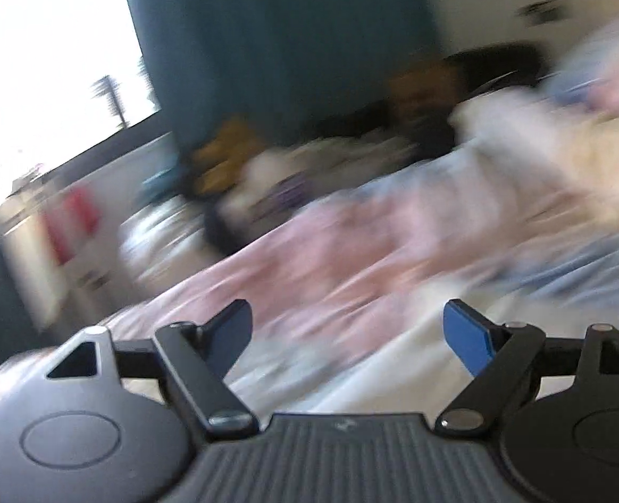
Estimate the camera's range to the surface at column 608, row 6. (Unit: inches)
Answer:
29.3 in
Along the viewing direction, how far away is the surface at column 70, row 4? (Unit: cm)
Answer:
130.0 cm
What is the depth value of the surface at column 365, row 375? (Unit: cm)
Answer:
29.9 cm
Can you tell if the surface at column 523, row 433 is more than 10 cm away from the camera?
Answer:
no
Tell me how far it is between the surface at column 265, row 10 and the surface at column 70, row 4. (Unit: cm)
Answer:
94.8 cm
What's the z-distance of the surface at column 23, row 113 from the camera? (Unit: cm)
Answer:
137.5 cm
